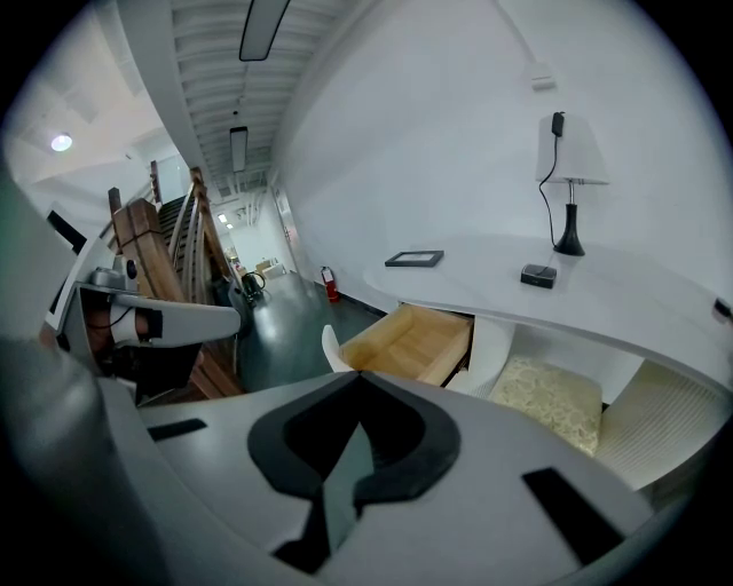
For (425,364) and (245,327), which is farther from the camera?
(245,327)

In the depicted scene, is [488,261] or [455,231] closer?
[488,261]

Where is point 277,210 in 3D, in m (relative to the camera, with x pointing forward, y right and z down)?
(3.213, -1.816, -1.628)

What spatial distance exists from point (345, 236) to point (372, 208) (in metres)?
0.49

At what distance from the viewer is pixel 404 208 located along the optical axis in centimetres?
92.3

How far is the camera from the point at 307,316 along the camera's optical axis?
197.1cm

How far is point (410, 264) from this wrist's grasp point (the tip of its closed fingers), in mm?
419

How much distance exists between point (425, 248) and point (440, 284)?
0.919 ft

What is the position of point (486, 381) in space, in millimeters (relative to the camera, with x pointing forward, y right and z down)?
(444, 384, 298)

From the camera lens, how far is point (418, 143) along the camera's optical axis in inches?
26.54

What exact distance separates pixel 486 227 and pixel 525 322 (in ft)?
1.94

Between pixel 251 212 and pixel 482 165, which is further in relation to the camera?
pixel 251 212

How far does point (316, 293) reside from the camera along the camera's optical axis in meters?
2.58

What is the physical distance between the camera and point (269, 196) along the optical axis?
3.42 m

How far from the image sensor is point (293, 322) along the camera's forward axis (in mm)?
1934

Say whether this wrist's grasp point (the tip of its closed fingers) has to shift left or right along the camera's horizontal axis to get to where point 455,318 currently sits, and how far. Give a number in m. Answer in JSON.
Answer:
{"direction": "right", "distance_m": 0.247}

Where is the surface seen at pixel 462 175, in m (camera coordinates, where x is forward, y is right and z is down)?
(0.603, 0.412, -0.477)

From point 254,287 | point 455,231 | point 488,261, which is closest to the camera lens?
point 488,261

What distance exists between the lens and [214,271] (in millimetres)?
1903

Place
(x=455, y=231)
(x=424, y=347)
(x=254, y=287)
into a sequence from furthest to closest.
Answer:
(x=254, y=287), (x=455, y=231), (x=424, y=347)

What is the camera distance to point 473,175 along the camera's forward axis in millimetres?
566

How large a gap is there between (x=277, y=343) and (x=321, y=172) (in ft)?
5.67

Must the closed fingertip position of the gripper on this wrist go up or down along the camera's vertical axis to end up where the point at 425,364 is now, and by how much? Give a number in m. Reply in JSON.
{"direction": "down", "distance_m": 0.158}

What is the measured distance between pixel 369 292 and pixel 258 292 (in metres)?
2.88

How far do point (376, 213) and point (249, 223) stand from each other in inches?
182.88

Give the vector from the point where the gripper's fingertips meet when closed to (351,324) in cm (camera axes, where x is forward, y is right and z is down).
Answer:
(151.7, -12.6, 29.5)

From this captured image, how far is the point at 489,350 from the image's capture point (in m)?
0.39
